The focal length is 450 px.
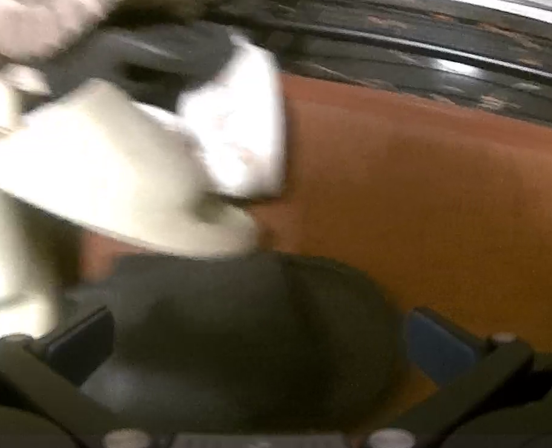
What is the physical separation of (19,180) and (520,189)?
1.106ft

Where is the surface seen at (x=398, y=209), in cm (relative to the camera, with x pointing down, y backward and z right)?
(-1.0, -31.0, 8.7)

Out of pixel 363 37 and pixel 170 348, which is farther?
pixel 363 37

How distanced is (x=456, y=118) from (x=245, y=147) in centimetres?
21.1

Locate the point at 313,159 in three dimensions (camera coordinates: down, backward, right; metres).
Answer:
(-0.051, -0.349, 0.029)

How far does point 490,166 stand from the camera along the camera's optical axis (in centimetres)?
33.0

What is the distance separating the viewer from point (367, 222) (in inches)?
12.01

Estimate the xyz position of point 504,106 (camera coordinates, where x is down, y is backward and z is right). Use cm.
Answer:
(-11.0, -37.9, 22.0)

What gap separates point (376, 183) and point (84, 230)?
22.1 centimetres

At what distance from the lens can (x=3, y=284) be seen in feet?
0.719

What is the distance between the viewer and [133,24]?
271 millimetres

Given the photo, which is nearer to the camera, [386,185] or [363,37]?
[386,185]

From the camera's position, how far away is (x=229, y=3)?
0.450 m

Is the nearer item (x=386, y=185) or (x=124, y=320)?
(x=124, y=320)

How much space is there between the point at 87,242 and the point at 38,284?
0.076 metres

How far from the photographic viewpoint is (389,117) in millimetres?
375

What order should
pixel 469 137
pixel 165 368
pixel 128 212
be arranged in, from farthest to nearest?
pixel 469 137, pixel 128 212, pixel 165 368

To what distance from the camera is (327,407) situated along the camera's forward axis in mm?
201

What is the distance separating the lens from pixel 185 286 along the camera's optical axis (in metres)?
0.210

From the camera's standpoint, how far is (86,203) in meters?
0.202

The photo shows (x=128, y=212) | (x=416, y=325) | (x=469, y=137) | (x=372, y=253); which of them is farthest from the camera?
(x=469, y=137)

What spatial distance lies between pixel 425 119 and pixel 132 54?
250 millimetres

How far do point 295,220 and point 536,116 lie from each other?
0.263 meters
